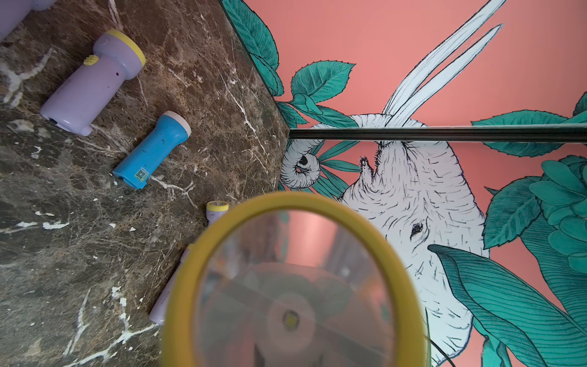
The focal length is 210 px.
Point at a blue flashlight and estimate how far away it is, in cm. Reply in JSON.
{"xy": [172, 131], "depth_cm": 31.4}
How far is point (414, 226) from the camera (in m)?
0.663
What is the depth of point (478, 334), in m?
0.529
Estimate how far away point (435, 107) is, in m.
0.648
